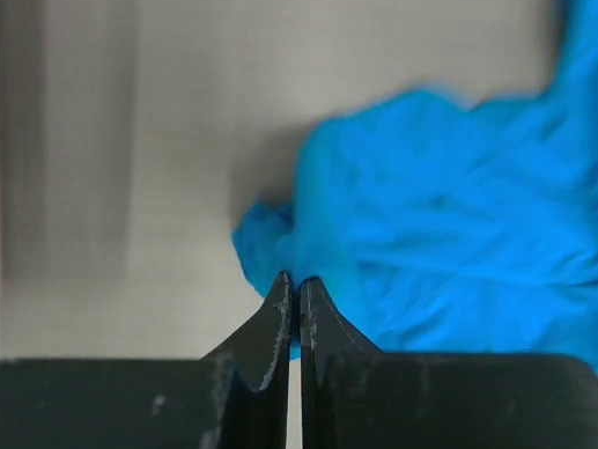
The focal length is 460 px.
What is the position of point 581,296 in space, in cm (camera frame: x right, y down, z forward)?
(21.4, 5.5, 33.6)

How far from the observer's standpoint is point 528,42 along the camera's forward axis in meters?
0.297

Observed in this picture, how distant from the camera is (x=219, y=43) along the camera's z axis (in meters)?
0.268

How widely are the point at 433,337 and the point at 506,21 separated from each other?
0.218 meters

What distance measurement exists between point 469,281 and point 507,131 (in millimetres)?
106

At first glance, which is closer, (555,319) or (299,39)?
(299,39)

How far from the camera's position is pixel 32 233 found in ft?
0.894

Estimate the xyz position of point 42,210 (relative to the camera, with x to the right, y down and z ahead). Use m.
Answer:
(-0.152, -0.008, 0.271)

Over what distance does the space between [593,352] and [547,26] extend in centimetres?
24.7

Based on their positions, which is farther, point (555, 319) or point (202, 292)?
point (555, 319)

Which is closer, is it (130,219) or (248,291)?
(130,219)

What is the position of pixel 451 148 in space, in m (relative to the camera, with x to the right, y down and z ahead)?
(0.100, -0.049, 0.294)

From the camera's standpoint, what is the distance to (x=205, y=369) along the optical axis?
34mm

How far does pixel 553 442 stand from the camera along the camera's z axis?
30 mm

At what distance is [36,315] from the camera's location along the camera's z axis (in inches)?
11.14

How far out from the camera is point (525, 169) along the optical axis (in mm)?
306

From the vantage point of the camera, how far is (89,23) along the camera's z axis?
0.254m

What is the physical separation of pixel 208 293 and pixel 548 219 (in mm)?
240

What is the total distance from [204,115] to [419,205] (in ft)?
0.488

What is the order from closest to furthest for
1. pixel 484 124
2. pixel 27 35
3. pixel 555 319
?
pixel 27 35, pixel 484 124, pixel 555 319

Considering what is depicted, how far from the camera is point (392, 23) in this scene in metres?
0.281

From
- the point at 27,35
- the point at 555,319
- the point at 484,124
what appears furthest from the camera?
the point at 555,319

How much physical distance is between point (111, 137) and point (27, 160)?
4.9cm
